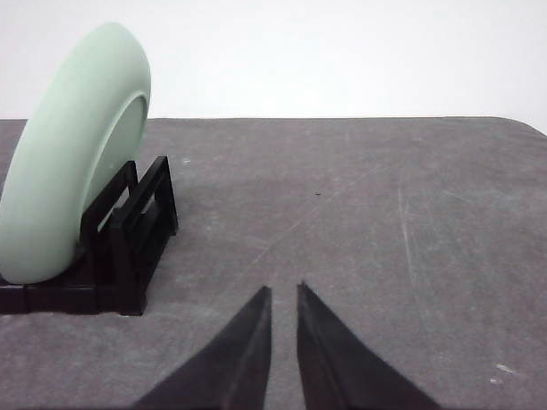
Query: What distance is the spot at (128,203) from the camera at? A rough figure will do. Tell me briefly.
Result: The camera is 29 cm from the spot at (128,203).
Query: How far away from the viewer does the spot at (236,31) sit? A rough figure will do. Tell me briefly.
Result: 65 cm from the camera.
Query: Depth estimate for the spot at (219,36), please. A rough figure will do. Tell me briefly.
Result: Estimated at 65 cm.
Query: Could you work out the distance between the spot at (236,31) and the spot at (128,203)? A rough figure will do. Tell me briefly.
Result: Roughly 45 cm in a straight line.
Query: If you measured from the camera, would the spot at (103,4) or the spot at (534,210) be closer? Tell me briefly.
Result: The spot at (534,210), I think.
